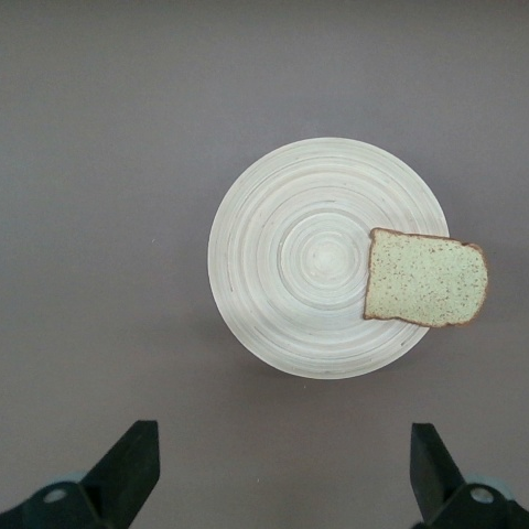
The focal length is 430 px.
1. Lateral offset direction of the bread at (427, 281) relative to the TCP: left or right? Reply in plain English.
From the hand's current position, the bread at (427, 281) is to the right.
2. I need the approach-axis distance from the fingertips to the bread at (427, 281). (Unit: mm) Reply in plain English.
The along-axis distance from the fingertips to the bread at (427, 281) works out to 351 mm.
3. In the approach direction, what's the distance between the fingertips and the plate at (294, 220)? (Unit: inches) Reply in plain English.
The along-axis distance from the fingertips to the plate at (294, 220) works out to 15.3 in.
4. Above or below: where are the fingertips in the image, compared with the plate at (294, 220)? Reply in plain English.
The fingertips appear below the plate at (294, 220) in the image.
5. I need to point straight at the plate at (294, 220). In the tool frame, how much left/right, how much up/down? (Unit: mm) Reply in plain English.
The sideways and vertical offset from the gripper's axis to the plate at (294, 220) is 15 mm to the left and 90 mm up.
